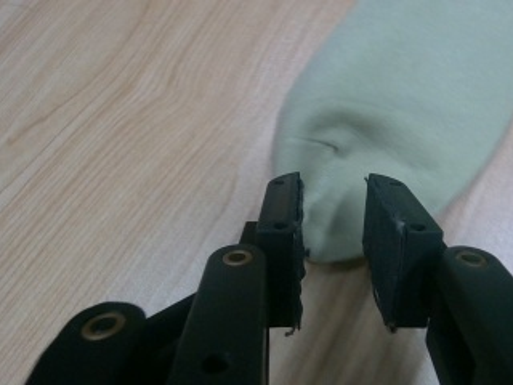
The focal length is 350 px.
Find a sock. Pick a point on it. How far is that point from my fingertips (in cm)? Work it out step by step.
Where the fingertips would meet: pixel (331, 215), depth ≈ 11.4 cm
Sock: pixel (404, 98), depth ≈ 11.6 cm
Forward = object depth - fingertip depth = 11.6 - 11.4 = 0.2 cm
Right of the fingertips ≈ 2.5 cm
Down from the fingertips ≈ -3.9 cm
Distance = √(forward² + right² + down²) = √(0.2² + 2.5² + (-3.9)²) = 4.6 cm
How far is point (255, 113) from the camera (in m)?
0.136
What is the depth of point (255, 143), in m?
0.132
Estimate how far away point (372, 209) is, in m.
0.089
